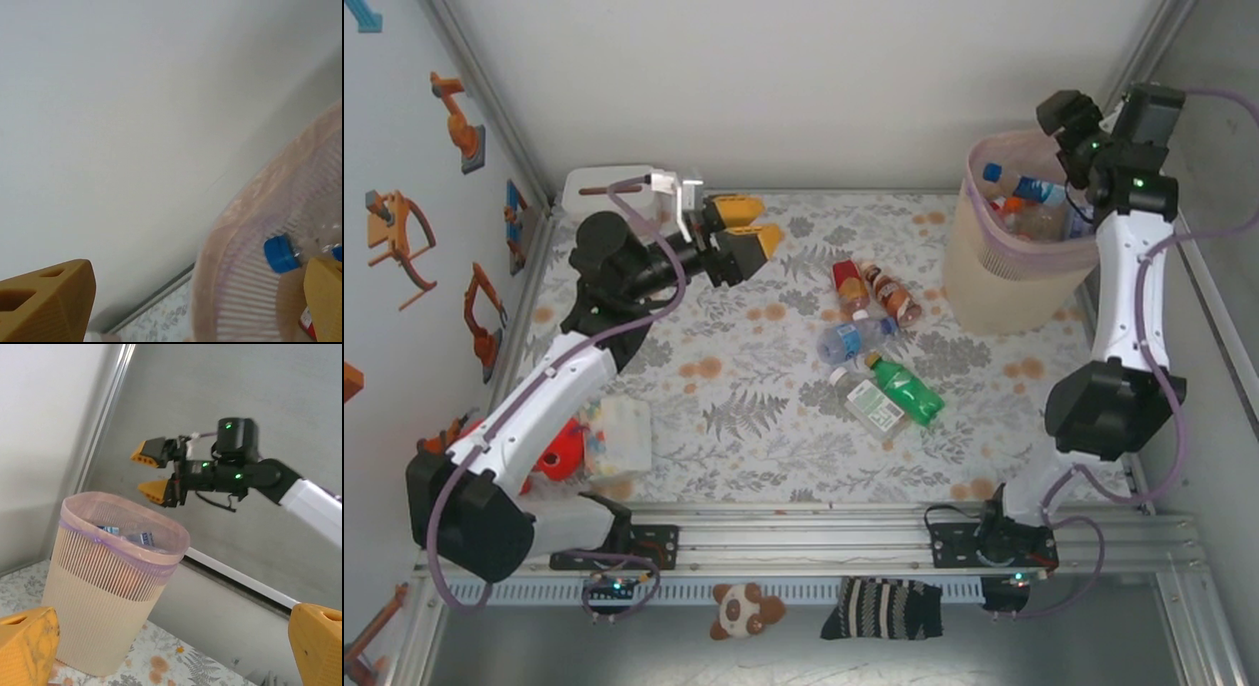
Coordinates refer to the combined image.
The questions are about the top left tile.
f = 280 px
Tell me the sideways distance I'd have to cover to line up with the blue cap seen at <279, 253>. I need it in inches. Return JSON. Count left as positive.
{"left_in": -2.6}
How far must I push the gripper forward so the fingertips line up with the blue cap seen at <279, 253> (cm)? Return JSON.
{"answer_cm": 10.8}
